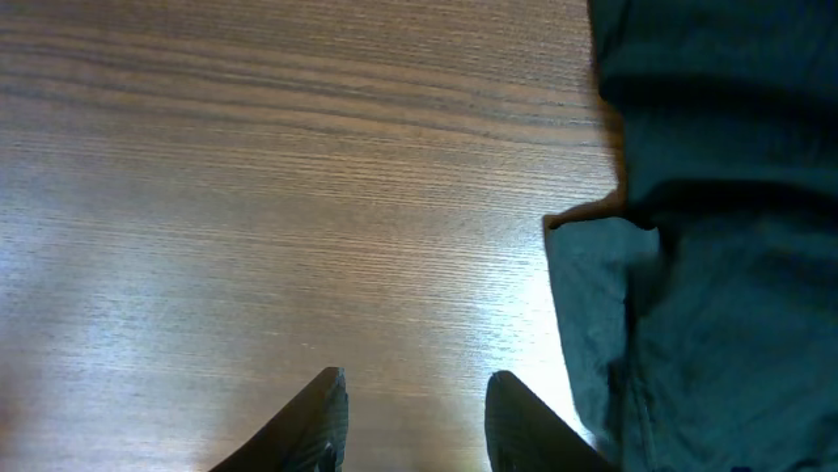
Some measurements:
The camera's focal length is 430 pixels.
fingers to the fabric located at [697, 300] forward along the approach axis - 12.4 cm
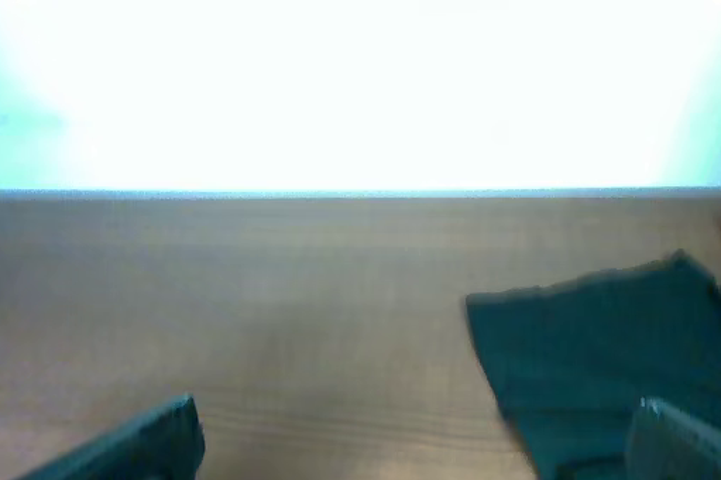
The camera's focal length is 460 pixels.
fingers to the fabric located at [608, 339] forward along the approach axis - 30.8 cm
